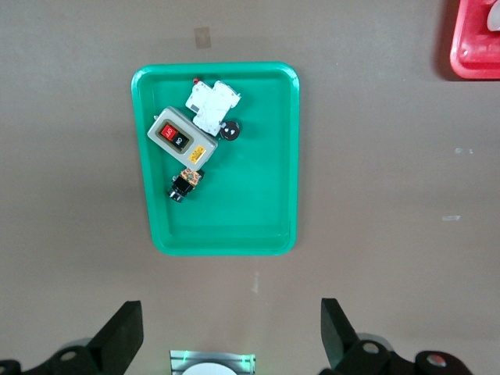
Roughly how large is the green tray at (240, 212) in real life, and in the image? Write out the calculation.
Actual span ≈ 33.3 cm
Opposite edges: (215, 63), (216, 255)
Apparent span = √((216 − 215)² + (255 − 63)²) = 192 px
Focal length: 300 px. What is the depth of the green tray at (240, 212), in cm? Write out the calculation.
Distance from the camera = focal length × actual span ÷ apparent span = 300 × 33.3 ÷ 192 = 52.0 cm
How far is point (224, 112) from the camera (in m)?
0.471
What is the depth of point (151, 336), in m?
0.669
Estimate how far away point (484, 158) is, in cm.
51.8
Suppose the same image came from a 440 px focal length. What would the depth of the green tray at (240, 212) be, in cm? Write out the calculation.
Distance from the camera = focal length × actual span ÷ apparent span = 440 × 33.3 ÷ 192 = 76.3 cm
